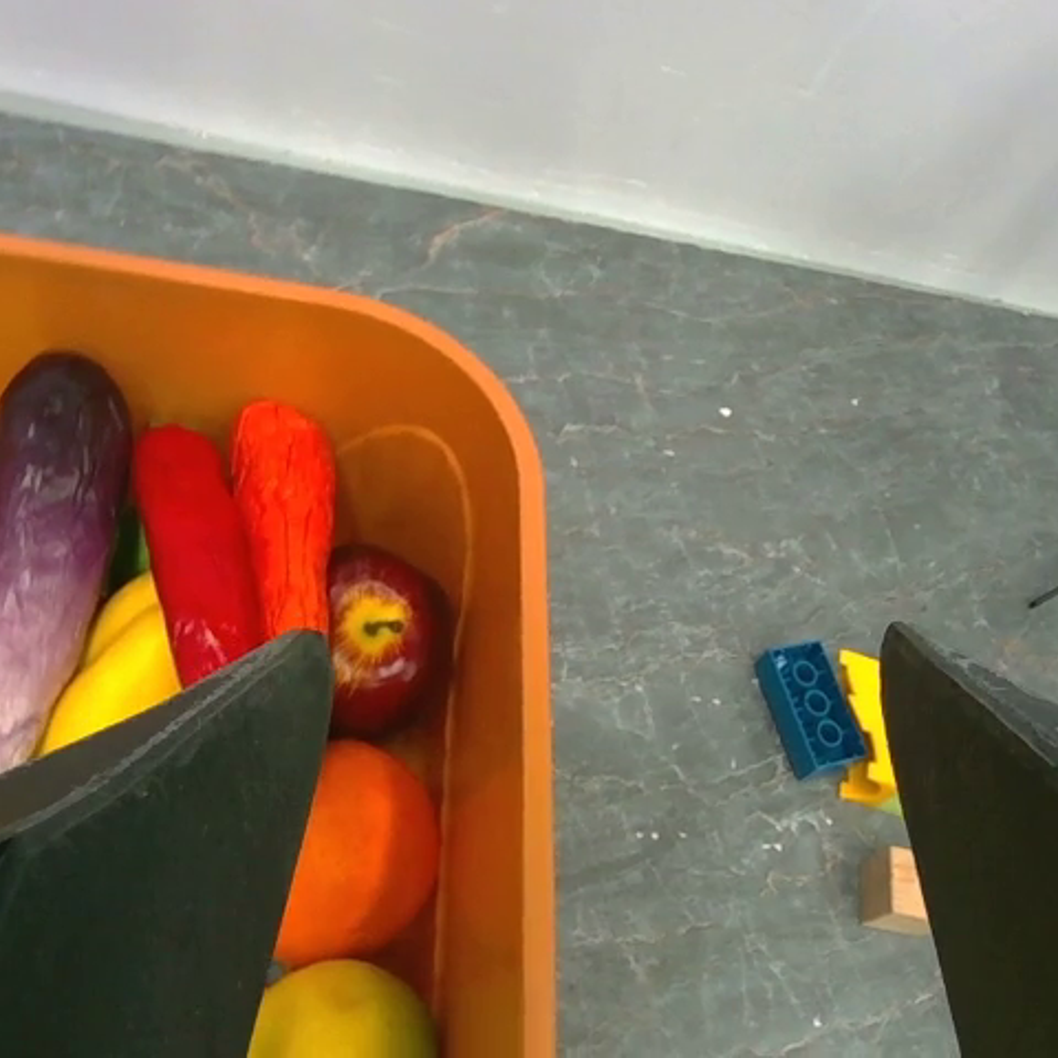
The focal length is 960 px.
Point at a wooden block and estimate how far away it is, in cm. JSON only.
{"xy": [889, 876], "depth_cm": 42.4}
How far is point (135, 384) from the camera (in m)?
0.35
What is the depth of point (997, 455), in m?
0.64
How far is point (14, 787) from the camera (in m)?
0.09
